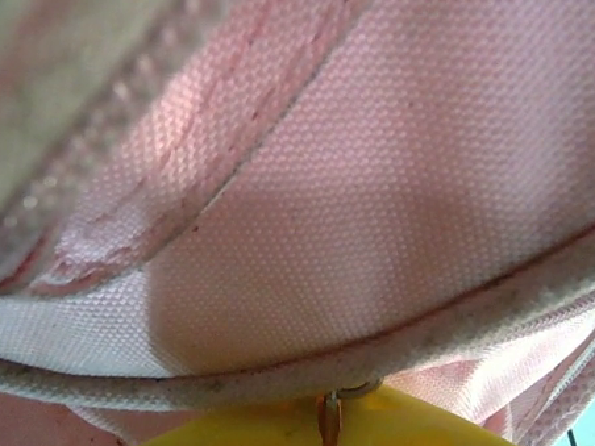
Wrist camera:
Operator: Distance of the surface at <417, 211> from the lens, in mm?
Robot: 63 mm, roughly.
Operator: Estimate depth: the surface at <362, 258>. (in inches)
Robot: That's 2.6 in.
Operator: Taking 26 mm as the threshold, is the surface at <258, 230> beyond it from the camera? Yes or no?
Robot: Yes
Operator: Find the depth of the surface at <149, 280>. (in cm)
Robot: Roughly 6.8 cm from the viewpoint.
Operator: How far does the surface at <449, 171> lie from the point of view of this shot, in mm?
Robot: Looks like 60 mm.
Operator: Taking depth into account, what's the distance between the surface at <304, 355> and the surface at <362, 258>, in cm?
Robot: Close to 1.7 cm.
